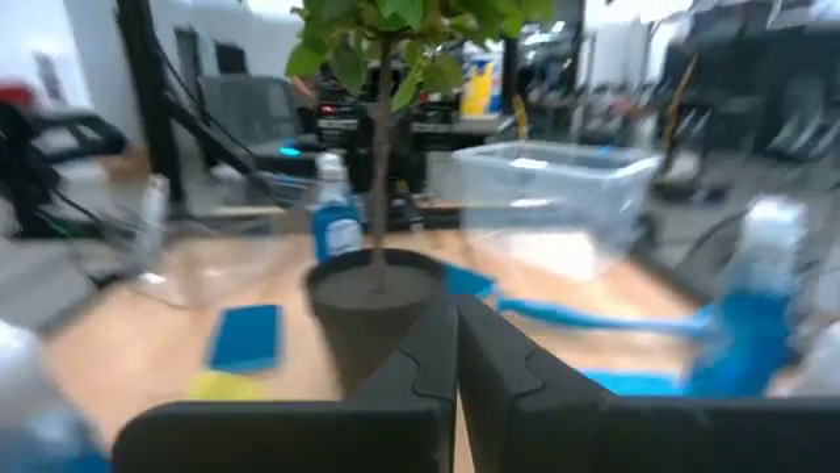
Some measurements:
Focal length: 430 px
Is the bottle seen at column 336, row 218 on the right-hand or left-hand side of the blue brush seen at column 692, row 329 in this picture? left
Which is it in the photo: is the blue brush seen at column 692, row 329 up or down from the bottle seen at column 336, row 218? down
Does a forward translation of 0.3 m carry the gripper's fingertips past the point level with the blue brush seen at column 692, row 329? yes
